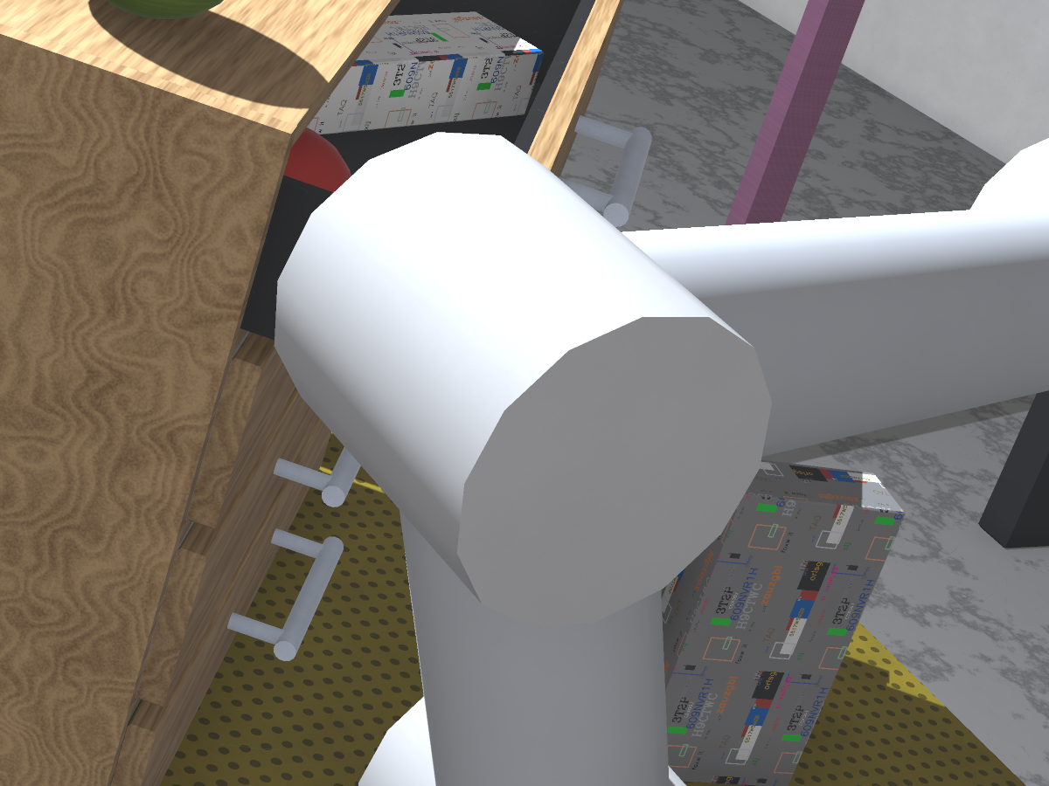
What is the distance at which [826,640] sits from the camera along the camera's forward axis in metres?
1.216

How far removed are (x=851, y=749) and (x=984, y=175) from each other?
341.0cm

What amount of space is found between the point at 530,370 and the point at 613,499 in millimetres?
55

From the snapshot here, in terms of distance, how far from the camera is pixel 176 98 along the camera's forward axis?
0.863m

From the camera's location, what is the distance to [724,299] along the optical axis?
71.7cm

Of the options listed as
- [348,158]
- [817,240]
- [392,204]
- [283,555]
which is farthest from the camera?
[283,555]

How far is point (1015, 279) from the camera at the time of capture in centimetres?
89.6

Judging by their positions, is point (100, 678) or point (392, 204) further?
point (100, 678)

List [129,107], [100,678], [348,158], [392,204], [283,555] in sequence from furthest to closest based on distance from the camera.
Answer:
[283,555]
[348,158]
[100,678]
[129,107]
[392,204]

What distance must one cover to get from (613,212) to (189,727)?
0.329 m

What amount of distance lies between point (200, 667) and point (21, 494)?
0.177 meters

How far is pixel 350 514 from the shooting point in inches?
54.14

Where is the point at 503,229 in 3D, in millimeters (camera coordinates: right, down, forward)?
(-6, -45, 658)

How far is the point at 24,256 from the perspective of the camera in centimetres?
89.6

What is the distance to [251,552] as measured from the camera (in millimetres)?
1141

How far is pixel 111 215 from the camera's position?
2.904 feet

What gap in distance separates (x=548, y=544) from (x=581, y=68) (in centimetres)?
46.4

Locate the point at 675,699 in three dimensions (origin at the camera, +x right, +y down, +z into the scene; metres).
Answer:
(0.075, 0.153, 1.205)

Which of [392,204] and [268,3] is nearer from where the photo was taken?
[392,204]

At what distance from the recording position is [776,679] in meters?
1.219

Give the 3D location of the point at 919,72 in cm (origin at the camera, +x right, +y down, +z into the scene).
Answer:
(79.1, -64.4, 484.6)

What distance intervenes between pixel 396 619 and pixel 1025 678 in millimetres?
1722

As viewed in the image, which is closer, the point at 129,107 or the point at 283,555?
the point at 129,107
